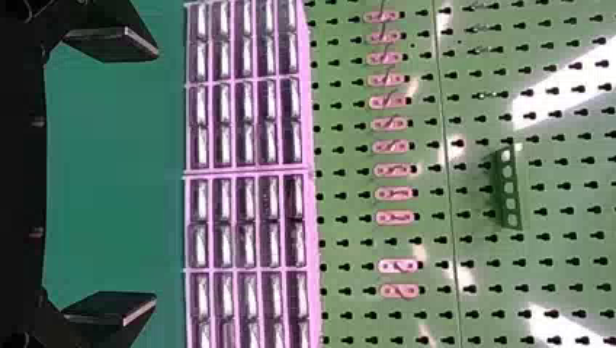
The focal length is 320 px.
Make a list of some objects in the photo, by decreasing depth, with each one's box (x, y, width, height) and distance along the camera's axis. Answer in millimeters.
1. pink pegboard hook: [363, 10, 38, 13], 699 mm
2. pink pegboard hook: [368, 30, 34, 15], 692 mm
3. pink pegboard hook: [368, 52, 36, 13], 690 mm
4. pink pegboard hook: [368, 74, 37, 13], 686 mm
5. pink pegboard hook: [369, 93, 42, 17], 679 mm
6. pink pegboard hook: [370, 116, 37, 16], 673 mm
7. pink pegboard hook: [372, 139, 39, 15], 668 mm
8. pink pegboard hook: [375, 164, 41, 14], 667 mm
9. pink pegboard hook: [375, 186, 41, 16], 659 mm
10. pink pegboard hook: [376, 210, 40, 16], 656 mm
11. green metal pegboard: [305, 0, 311, 348], 644 mm
12. pink pegboard hook: [378, 258, 40, 16], 641 mm
13. pink pegboard hook: [381, 284, 39, 16], 636 mm
14. green pegboard holder: [493, 144, 34, 87], 592 mm
15. pink storage rack: [185, 0, 136, 348], 521 mm

